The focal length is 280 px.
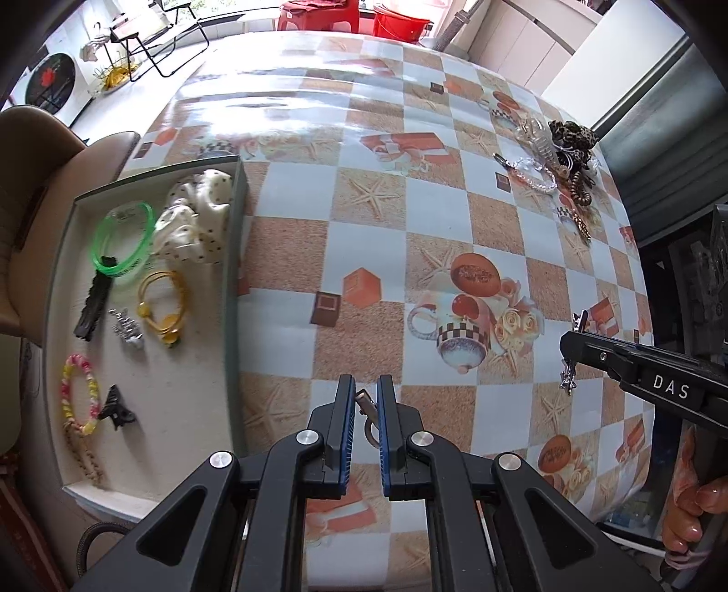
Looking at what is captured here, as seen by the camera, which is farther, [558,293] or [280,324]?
[558,293]

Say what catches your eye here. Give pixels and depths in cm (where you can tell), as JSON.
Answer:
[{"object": "black clip", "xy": [95, 305]}, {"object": "pink-yellow braided bracelet", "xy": [82, 391]}, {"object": "tray", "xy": [234, 283], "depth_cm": 19.0}, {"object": "brown chair", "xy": [32, 191]}, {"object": "small gold clip", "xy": [366, 412]}, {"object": "polka-dot scrunchie", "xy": [196, 218], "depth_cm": 16.1}]

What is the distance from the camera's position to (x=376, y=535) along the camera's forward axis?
0.567 feet

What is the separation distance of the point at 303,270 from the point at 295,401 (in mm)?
99

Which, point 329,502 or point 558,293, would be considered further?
point 558,293

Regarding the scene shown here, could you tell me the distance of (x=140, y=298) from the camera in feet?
0.576

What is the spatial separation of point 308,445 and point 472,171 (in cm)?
30.8

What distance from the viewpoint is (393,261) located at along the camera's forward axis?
0.228m

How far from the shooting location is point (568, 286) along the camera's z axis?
0.261 meters

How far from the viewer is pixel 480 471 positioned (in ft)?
0.209

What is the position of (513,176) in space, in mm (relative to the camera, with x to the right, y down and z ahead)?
(178, -164, 282)

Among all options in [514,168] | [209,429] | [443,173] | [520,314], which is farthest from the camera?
[514,168]

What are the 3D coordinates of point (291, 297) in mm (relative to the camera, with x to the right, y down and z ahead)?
(-58, -11, 208)

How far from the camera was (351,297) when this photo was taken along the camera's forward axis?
8.49 inches

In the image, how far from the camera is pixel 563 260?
0.879 ft

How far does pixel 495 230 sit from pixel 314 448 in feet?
0.865

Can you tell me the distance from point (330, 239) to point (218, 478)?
0.648 feet

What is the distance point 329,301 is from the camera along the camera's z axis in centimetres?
21.2
